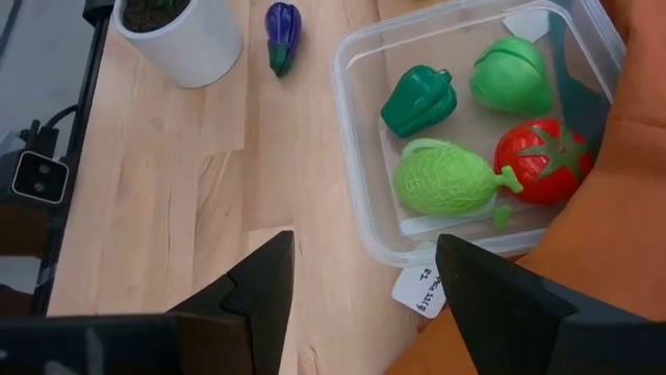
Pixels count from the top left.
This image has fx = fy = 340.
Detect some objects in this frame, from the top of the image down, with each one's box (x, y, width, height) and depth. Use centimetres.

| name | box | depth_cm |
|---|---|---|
| clear plastic container | [333, 0, 292, 267] | 30.3 |
| white plant pot | [112, 0, 130, 88] | 31.4 |
| orange cloth | [387, 0, 279, 375] | 15.3 |
| purple toy eggplant | [265, 2, 37, 75] | 31.7 |
| round green toy vegetable | [469, 36, 85, 80] | 23.0 |
| green toy bell pepper | [381, 66, 76, 72] | 24.1 |
| red toy tomato | [494, 120, 99, 84] | 19.8 |
| round green toy vegetable | [393, 139, 129, 77] | 21.6 |

